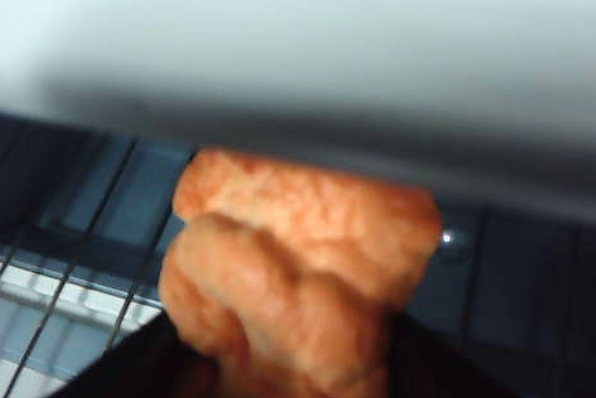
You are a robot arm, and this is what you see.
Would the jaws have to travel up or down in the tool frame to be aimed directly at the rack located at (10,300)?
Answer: down
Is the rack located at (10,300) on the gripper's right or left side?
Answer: left
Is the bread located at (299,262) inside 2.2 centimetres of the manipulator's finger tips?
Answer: No.
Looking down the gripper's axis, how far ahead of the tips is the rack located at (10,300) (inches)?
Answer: 3.5
